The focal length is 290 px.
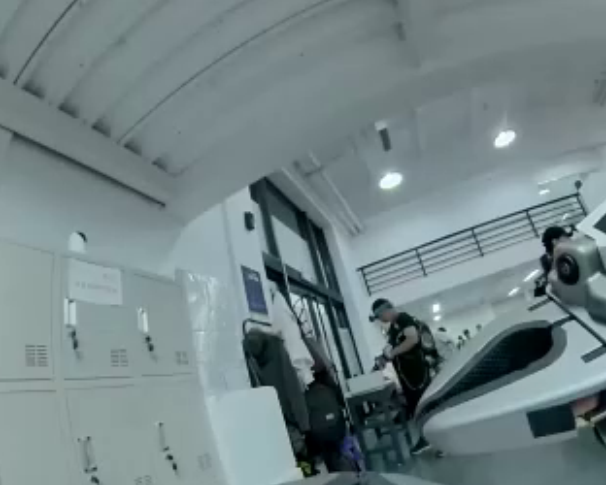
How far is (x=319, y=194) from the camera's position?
6.153m

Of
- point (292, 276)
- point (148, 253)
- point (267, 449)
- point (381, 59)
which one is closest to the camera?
point (267, 449)

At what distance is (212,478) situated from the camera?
970mm

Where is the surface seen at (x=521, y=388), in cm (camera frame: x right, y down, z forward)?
(10.2, 6.4, 10.1)

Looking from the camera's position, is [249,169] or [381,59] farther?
[249,169]

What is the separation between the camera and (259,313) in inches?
106.41

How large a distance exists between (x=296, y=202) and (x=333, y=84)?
4125mm

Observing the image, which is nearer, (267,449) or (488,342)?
(488,342)

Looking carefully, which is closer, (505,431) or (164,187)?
(505,431)

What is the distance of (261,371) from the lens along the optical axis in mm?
1927

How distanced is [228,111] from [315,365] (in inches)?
71.30

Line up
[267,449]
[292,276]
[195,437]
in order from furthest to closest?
[292,276], [267,449], [195,437]

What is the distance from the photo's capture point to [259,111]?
6.308 ft

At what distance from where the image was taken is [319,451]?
5.883ft

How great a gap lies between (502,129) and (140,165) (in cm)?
672.3

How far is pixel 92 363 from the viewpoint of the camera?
33.65 inches

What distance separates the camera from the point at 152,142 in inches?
77.04

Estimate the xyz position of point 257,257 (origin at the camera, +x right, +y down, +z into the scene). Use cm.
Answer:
(-47.4, 14.3, 312.6)

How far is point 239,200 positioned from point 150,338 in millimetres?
2327

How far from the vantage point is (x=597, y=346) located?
0.297 ft

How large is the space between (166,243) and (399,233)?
17.114 feet

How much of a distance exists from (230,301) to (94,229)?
0.909 metres

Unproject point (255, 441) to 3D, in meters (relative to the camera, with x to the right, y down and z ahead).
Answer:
(-0.273, 0.953, 1.235)
